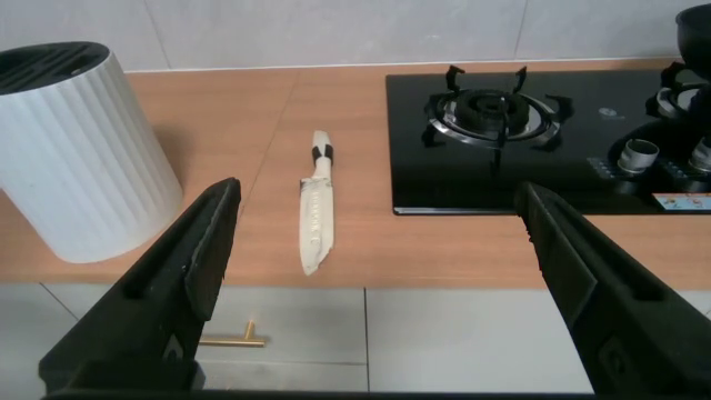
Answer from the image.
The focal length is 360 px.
**Question:** Width of the knife please. Measure in centimetres. Return JSON.
**Answer:** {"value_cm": 3.9}

**Question:** Quick check: how far is the knife from the holder? Measure in centimetres. Return JSON.
**Answer:** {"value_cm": 24.0}

**Question:** What's the camera depth reading for the holder? Measure in centimetres. Return JSON.
**Answer:** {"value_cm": 34.1}

